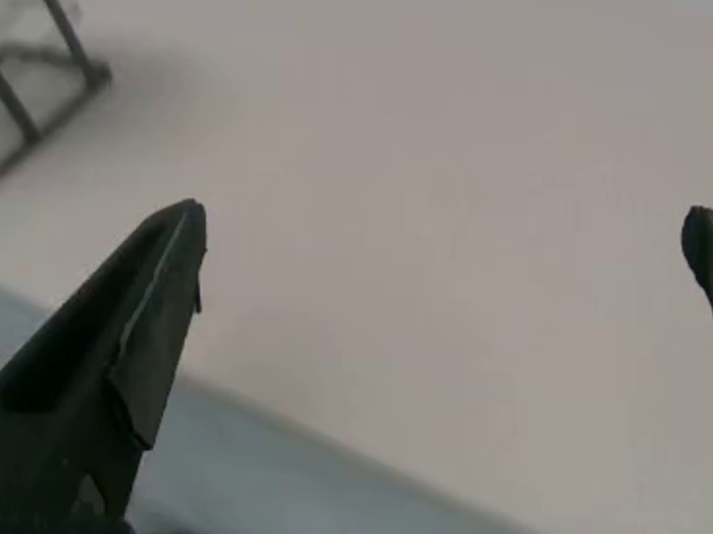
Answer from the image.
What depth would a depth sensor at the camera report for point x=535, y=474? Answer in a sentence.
The depth at point x=535, y=474 is 31.4 cm.
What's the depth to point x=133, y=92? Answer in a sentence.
Judging by eye, point x=133, y=92 is 49.9 cm from the camera.
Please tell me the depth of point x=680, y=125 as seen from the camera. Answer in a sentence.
The picture puts point x=680, y=125 at a depth of 43.9 cm.
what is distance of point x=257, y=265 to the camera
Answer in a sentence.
Point x=257, y=265 lies at roughly 39.8 cm from the camera.
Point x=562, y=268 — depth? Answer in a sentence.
Point x=562, y=268 is at a depth of 37.7 cm.
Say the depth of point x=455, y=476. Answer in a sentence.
The picture puts point x=455, y=476 at a depth of 31.8 cm.
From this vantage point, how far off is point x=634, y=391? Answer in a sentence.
The z-distance from the camera to point x=634, y=391 is 33.1 cm.
